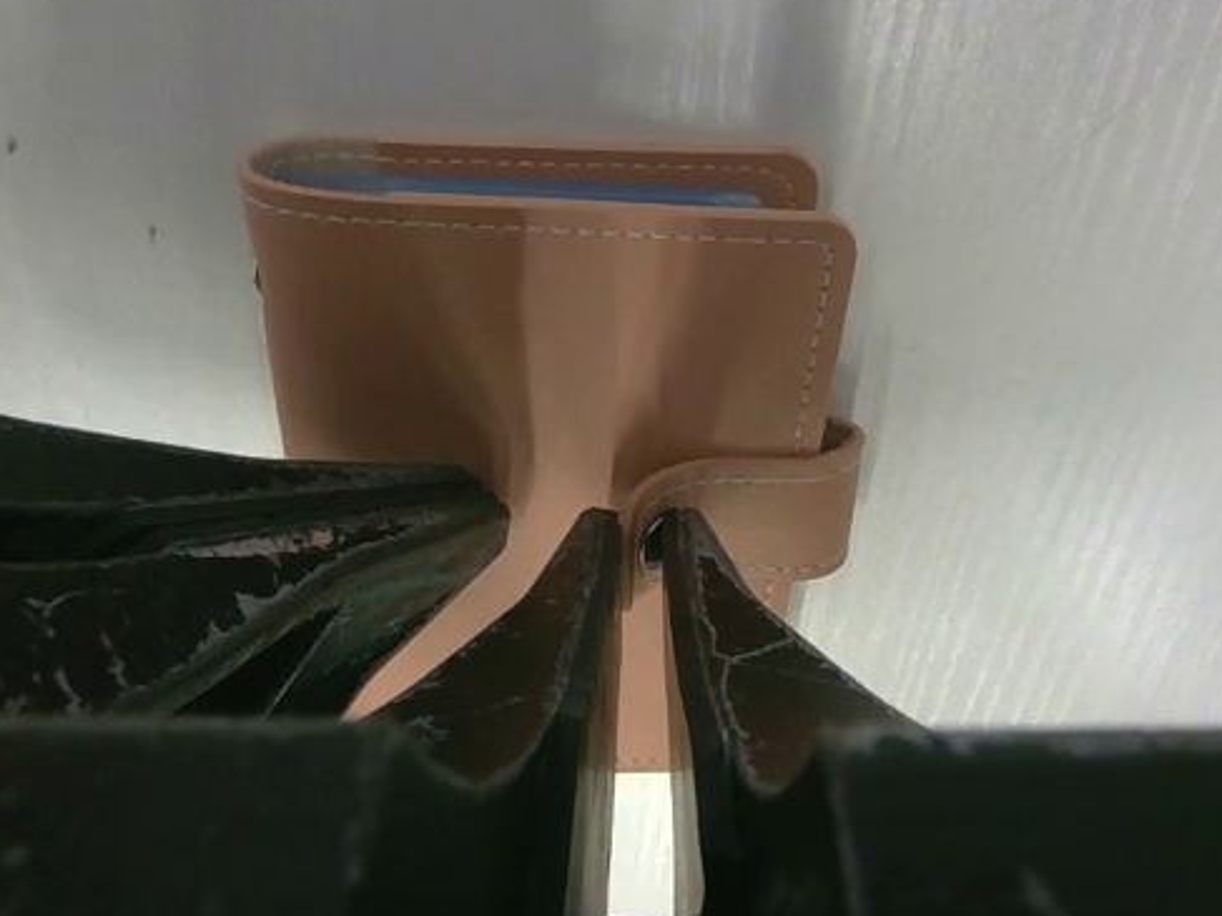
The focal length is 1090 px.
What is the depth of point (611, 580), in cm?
13.0
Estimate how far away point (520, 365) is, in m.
0.144
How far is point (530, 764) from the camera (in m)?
0.066
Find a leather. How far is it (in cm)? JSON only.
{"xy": [563, 342], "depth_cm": 14.2}
